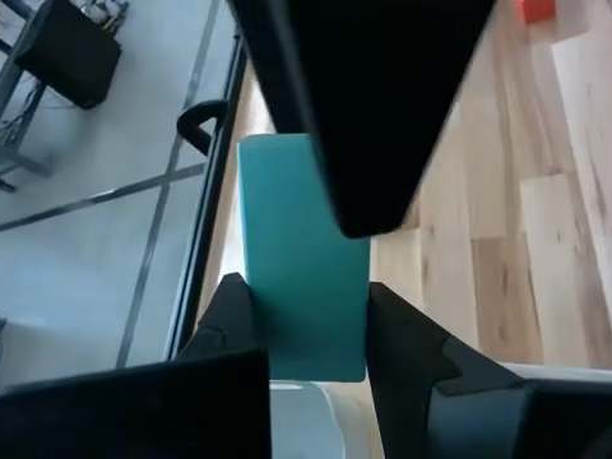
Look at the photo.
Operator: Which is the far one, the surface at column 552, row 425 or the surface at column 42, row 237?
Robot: surface at column 42, row 237
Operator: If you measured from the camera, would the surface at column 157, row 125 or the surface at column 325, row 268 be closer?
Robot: surface at column 325, row 268
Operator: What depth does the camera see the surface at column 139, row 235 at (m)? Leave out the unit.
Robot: 2.19
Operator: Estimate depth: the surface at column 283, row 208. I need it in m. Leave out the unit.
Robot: 0.09
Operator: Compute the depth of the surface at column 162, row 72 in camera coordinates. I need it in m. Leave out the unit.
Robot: 2.87
